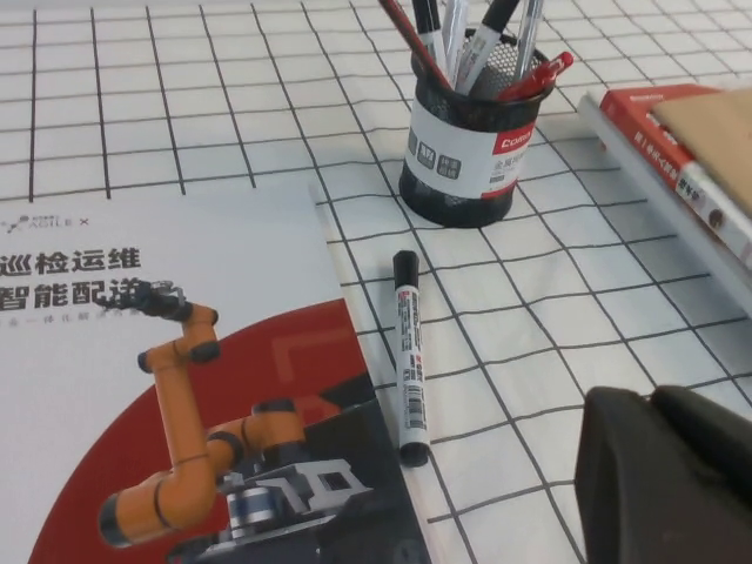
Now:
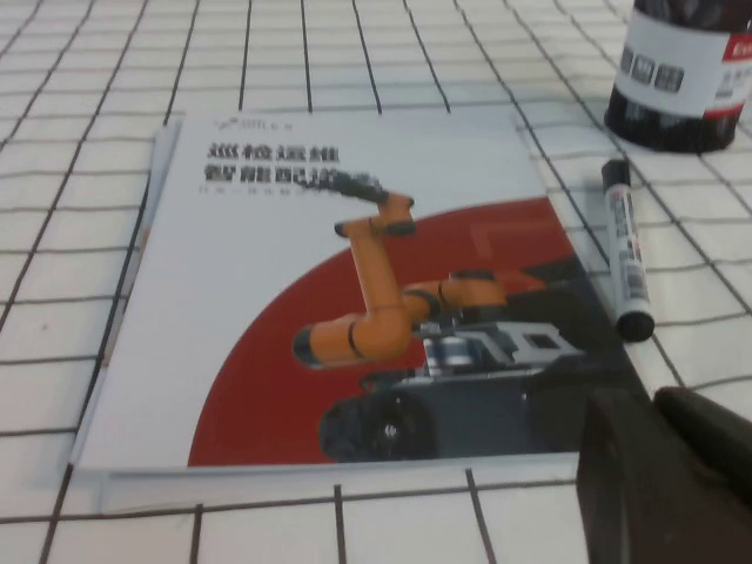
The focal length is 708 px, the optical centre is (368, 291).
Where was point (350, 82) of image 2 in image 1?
[150, 146]
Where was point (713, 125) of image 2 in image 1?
[491, 203]
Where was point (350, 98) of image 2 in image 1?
[150, 170]
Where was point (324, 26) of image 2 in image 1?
[119, 63]
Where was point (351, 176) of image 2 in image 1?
[154, 288]
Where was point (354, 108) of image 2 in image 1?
[155, 184]
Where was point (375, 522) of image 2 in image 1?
out of view
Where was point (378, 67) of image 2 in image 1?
[179, 122]
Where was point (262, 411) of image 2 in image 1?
out of view
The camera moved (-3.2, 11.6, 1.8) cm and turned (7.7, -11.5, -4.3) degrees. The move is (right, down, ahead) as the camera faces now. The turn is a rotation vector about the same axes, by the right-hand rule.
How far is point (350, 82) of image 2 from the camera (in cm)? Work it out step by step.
Same point in image 1: (150, 146)
Lens distortion: small
Corrected for the turn = (150, 146) rotated by (-7.7, 11.5, 4.3) degrees = (308, 237)
Disparity in y = 237 - 82 = 155 px
Pixels from centre = 237 - 291 = -54 px
Depth = (focal length * move down - pixels from centre * move ahead) / disparity = (708 * 11.6 - (-54) * 1.8) / 155 = (8212.8 - (-97.2)) / 155 = 8310 / 155 = 53.6 cm
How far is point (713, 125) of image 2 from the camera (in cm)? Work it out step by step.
Same point in image 1: (491, 203)
Lens distortion: small
Corrected for the turn = (491, 203) rotated by (-7.7, 11.5, 4.3) degrees = (647, 312)
Disparity in y = 312 - 125 = 187 px
Pixels from centre = 312 - 291 = 21 px
Depth = (focal length * move down - pixels from centre * move ahead) / disparity = (708 * 11.6 - 21 * 1.8) / 187 = (8212.8 - 37.8) / 187 = 8175 / 187 = 43.7 cm
